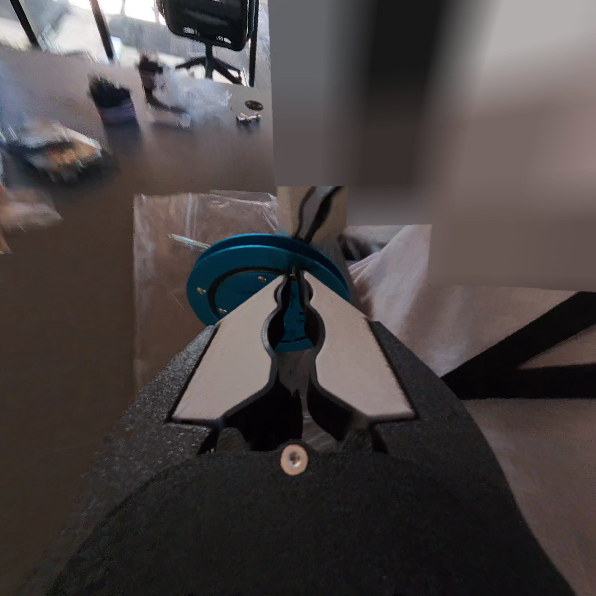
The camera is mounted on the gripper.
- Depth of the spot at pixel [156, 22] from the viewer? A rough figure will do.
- 238 cm.
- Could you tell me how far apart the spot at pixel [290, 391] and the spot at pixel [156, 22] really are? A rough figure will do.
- 372 cm.
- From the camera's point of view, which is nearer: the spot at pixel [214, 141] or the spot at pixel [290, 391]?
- The spot at pixel [290, 391].
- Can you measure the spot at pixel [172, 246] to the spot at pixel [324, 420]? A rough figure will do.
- 26 cm.
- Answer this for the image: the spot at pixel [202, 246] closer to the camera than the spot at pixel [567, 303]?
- No.
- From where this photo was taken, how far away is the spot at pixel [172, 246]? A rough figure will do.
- 27 cm.
